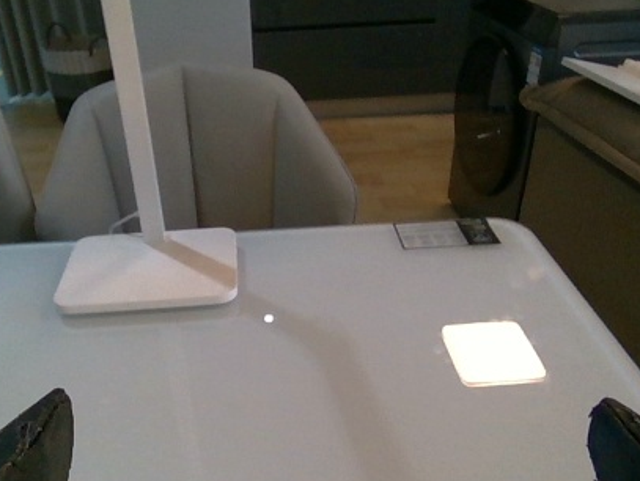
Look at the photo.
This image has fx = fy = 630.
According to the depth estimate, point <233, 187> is 1110mm from the camera.
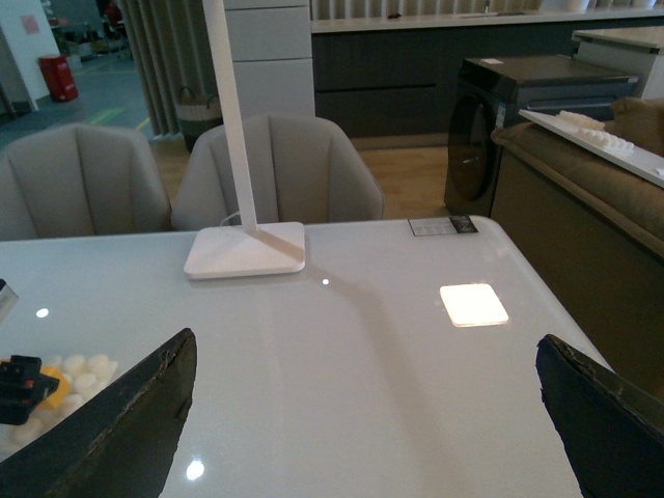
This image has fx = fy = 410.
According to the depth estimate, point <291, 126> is 1053mm from the camera.
